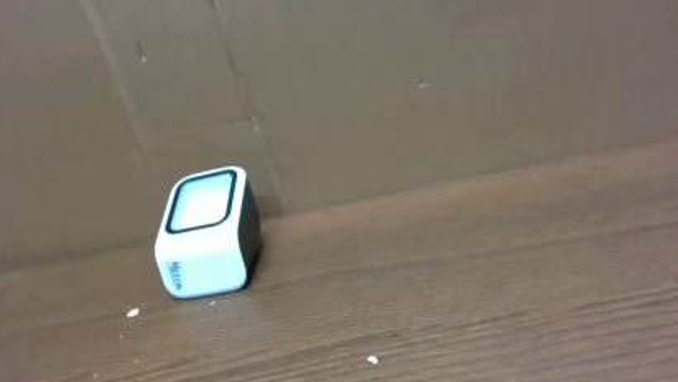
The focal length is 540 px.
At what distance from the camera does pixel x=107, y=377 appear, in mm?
about 434 mm
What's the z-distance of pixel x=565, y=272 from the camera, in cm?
about 42.0 cm
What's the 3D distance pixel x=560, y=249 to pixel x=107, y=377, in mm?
about 396 mm
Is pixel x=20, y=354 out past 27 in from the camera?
no
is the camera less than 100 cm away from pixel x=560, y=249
yes
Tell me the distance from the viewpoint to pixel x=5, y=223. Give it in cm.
about 71.2 cm
